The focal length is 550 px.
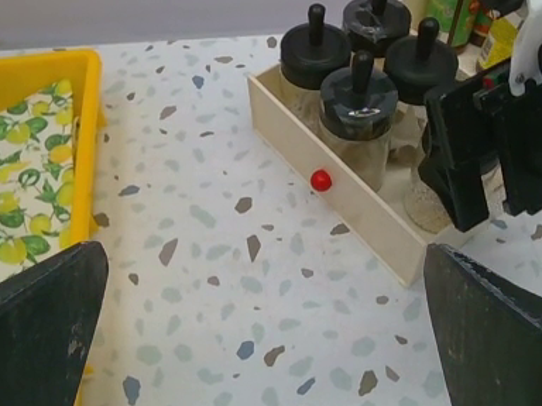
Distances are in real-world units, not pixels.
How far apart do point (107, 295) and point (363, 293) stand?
8.34 inches

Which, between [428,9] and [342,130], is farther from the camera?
[428,9]

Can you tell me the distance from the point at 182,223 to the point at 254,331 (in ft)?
0.401

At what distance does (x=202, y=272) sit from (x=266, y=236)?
6.4 centimetres

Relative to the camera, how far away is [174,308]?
458 mm

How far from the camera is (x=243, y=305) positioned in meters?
0.457

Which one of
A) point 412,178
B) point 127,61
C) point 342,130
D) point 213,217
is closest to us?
point 342,130

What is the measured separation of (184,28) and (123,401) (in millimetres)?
446

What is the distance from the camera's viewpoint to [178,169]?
537 mm

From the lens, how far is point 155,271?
477 mm

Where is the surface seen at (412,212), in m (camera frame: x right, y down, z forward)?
(0.123, 0.008, 0.475)

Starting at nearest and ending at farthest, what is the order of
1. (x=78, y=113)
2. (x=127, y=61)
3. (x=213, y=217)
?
(x=213, y=217) → (x=78, y=113) → (x=127, y=61)

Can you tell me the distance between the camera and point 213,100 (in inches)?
23.14

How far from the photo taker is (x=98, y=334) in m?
0.449

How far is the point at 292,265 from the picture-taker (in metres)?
0.475

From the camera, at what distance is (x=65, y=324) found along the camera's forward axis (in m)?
0.125

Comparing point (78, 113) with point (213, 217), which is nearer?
point (213, 217)

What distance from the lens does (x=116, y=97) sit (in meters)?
0.596

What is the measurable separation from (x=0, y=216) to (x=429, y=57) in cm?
38.1

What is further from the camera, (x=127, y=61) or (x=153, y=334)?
(x=127, y=61)

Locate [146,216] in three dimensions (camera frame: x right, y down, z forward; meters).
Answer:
(-0.113, 0.012, 0.508)

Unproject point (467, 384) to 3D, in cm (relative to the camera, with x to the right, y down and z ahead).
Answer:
(4.1, 3.8, 11.5)

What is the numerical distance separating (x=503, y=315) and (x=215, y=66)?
55.9cm
